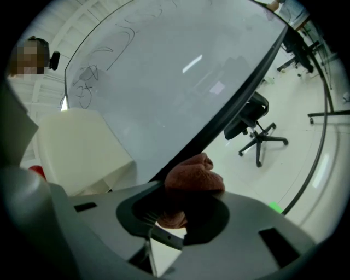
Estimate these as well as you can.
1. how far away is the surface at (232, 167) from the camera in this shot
That's 98.7 centimetres.
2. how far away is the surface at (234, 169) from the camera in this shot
That's 91.9 centimetres.
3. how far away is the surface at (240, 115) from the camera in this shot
That's 53.8 centimetres.
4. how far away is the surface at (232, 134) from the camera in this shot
That's 70.7 centimetres.
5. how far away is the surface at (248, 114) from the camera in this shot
That's 52.3 centimetres.
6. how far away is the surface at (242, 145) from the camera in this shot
That's 109.1 centimetres.
